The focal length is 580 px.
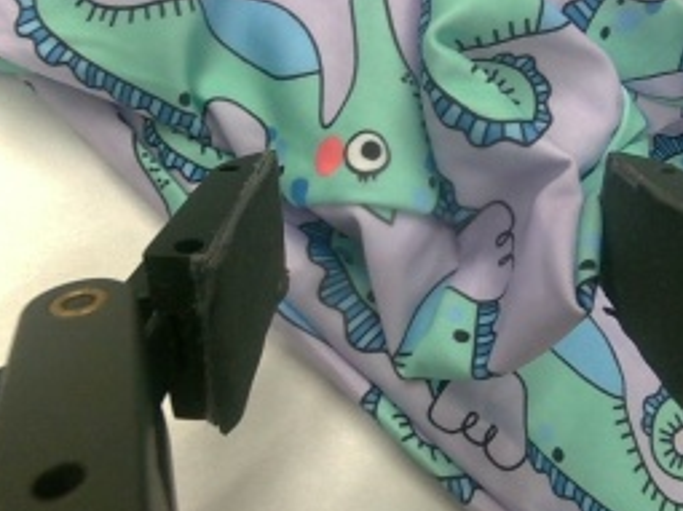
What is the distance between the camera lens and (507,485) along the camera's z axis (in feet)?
0.39

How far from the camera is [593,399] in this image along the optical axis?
128 millimetres

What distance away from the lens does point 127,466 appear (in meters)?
0.06

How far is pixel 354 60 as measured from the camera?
0.12 m

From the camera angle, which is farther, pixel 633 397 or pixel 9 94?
pixel 9 94

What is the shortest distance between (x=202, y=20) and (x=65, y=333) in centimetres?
8.7

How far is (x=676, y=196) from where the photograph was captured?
0.08 meters

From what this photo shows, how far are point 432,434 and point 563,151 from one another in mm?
63

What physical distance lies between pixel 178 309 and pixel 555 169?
0.06 metres

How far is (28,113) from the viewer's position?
15.1 cm

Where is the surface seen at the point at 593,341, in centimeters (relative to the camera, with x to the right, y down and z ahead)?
(6.0, 2.1, 13.4)

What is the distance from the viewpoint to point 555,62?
10.2cm

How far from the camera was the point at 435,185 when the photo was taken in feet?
0.37

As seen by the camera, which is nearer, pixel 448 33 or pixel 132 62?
pixel 448 33

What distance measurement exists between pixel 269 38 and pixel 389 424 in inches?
3.47

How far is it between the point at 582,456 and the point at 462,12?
9.6 centimetres

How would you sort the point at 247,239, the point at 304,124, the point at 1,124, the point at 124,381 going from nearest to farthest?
the point at 124,381 < the point at 247,239 < the point at 304,124 < the point at 1,124

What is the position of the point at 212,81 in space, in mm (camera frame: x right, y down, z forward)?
(-28, -38, 130)

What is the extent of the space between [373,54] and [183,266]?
6.1 cm

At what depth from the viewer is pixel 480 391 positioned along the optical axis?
124mm

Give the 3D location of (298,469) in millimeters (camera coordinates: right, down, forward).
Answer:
(-9, 45, 124)

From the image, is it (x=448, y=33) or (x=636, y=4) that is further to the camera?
(x=636, y=4)

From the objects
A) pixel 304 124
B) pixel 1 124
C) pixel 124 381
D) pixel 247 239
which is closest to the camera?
pixel 124 381
